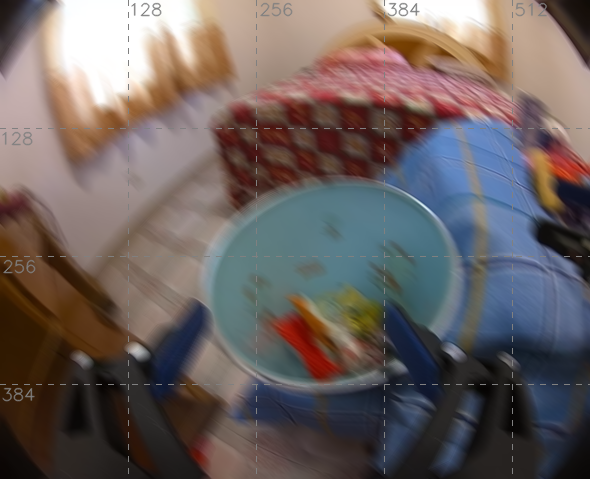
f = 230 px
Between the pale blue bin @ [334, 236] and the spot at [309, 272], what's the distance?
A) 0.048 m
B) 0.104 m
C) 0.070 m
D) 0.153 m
C
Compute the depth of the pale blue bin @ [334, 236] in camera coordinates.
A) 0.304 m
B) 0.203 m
A
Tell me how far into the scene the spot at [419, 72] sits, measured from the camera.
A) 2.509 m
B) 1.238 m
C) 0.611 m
B
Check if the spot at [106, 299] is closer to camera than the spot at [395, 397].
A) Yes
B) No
B
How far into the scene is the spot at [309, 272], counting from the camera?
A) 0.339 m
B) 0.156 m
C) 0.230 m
A
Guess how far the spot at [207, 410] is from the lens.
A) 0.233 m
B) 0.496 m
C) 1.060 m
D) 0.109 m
B
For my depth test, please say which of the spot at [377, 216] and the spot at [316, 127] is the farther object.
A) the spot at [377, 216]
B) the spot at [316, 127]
B
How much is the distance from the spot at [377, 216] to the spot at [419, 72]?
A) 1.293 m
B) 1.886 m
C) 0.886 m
B
